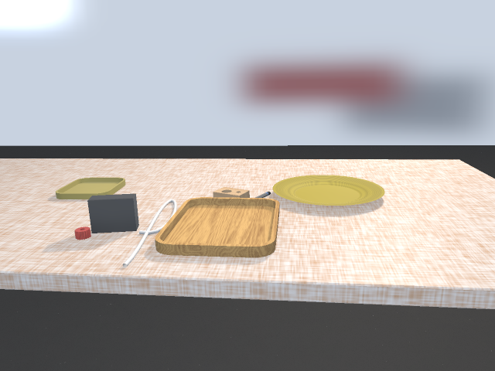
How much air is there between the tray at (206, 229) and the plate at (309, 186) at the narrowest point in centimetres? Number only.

2.5

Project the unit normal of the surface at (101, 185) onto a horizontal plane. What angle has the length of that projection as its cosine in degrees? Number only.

88

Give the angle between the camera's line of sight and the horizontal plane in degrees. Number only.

16

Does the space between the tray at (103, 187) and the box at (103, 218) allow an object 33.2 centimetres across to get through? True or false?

false

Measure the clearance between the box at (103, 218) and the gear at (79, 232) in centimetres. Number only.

0.5

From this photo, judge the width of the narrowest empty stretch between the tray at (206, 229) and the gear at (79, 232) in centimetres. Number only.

13.0

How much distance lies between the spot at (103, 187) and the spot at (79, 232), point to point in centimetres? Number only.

33.3

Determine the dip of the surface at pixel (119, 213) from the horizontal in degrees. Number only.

90

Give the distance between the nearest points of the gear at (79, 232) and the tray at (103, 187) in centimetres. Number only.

21.5

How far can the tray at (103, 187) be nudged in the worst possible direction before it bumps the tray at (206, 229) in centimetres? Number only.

21.6

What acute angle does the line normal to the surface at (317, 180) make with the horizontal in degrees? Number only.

76

